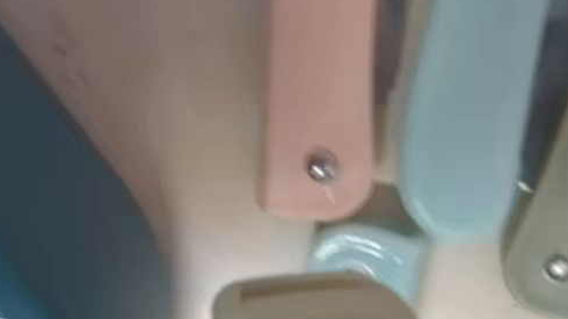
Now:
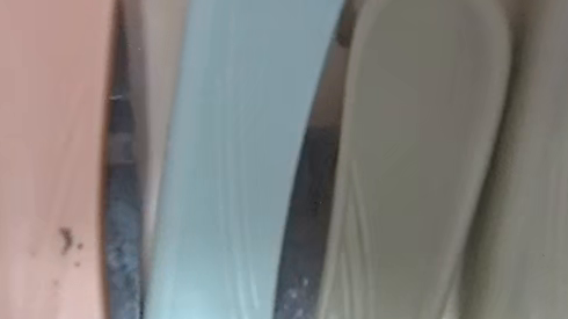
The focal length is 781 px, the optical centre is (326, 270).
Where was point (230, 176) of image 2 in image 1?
out of view
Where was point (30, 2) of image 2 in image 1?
out of view
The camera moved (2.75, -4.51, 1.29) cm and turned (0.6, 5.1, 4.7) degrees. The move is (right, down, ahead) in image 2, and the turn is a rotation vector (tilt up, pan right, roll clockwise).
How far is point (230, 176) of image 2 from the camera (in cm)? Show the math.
Same point in image 1: out of view, so can't triangulate
Depth by eye: about 11.6 cm
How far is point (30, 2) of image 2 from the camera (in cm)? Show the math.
Same point in image 1: out of view, so can't triangulate
Depth by eye: about 10.7 cm
